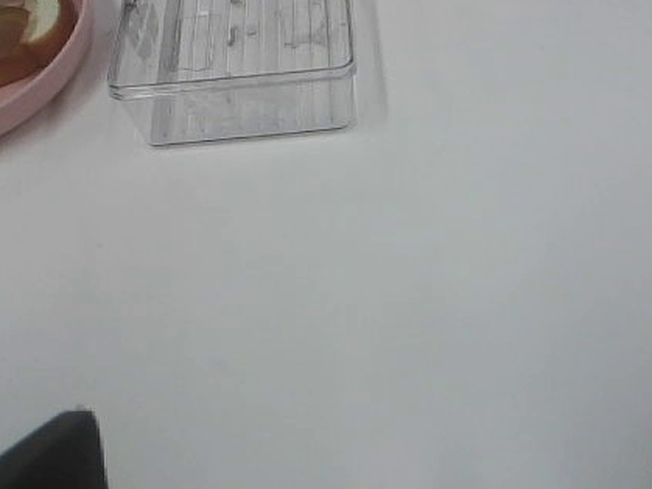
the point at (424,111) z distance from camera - 0.449 m
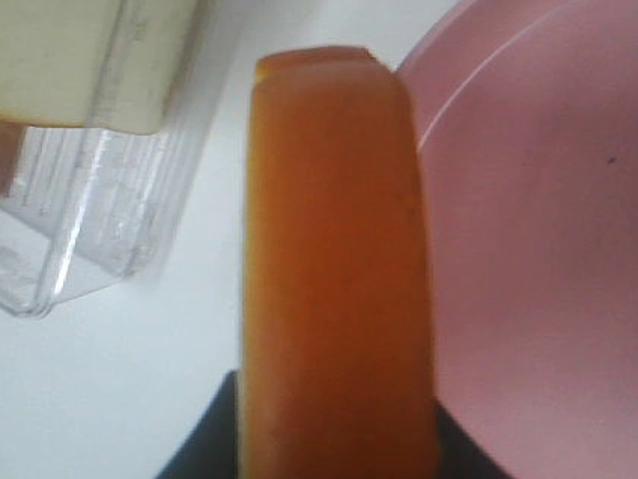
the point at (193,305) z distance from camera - 0.293 m
